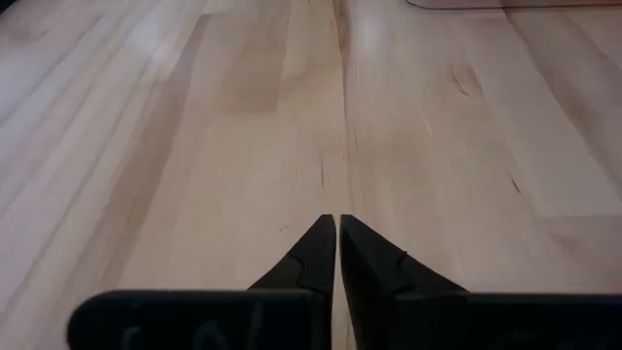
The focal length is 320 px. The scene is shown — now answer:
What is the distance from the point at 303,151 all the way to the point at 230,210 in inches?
2.17

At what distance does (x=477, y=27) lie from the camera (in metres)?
0.256

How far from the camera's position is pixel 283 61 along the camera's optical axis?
0.249m

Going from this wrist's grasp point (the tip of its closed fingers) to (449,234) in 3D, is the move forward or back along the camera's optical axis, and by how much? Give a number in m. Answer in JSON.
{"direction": "forward", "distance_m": 0.040}

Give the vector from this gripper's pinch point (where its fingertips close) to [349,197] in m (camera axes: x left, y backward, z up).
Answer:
(-0.009, -0.057, 0.008)

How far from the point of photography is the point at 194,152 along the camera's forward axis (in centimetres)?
19.7

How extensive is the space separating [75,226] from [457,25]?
0.306 meters

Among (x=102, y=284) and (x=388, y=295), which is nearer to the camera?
(x=388, y=295)

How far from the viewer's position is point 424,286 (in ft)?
0.197

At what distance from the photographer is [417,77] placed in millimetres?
223

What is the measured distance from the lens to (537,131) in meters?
0.184

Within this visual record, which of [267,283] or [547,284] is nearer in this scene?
[267,283]

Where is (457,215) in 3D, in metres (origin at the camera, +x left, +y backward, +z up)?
(-0.071, -0.155, -0.019)

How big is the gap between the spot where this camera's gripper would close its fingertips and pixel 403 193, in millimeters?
68

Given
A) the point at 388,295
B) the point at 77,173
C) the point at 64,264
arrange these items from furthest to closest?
the point at 77,173
the point at 64,264
the point at 388,295

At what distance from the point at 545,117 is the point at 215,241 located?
20.6 centimetres

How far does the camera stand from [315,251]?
0.076m

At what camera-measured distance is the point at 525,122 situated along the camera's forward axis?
189 mm

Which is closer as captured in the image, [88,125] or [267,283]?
[267,283]

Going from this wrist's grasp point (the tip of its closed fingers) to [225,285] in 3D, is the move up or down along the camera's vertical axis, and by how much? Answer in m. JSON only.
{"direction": "down", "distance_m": 0.030}

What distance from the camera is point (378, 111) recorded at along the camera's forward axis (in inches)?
8.08

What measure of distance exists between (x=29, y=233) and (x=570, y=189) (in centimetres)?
28.8

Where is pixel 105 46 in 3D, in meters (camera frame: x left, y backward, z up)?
(0.194, -0.291, 0.123)

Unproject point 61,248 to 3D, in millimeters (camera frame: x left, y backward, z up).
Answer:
(132, -163, -37)

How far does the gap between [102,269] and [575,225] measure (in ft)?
0.752

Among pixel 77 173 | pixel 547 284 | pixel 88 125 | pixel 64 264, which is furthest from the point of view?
pixel 88 125

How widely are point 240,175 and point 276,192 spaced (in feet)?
0.085
